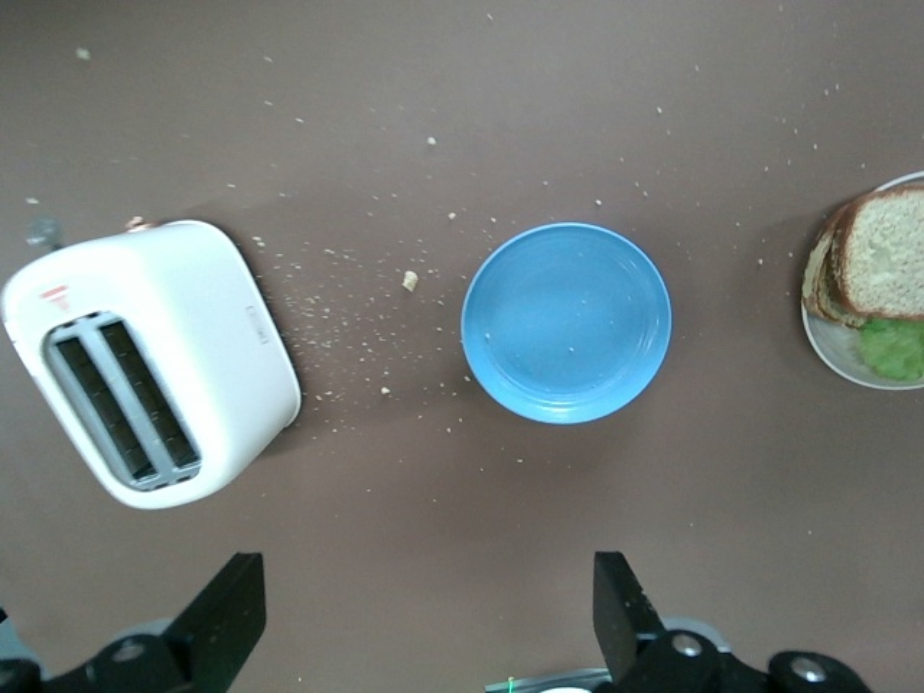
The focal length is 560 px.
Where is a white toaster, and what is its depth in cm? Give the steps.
Location: (146, 338)
Edges: (97, 239), (221, 487)
Size in pixels = √((221 − 97)² + (487 − 239)²) = 277 px
Real size ≈ 21.4 cm
Depth = focal length × real size ÷ size in pixels = 560 × 21.4 ÷ 277 = 43.3 cm
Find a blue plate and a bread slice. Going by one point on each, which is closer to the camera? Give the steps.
Blue plate: at (566, 311), depth ≈ 54.5 cm
Bread slice: at (877, 241), depth ≈ 44.9 cm
Compare the depths: 44.9 < 54.5
Closer: bread slice
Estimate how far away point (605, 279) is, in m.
0.530
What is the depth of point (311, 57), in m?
0.498
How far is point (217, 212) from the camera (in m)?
0.548
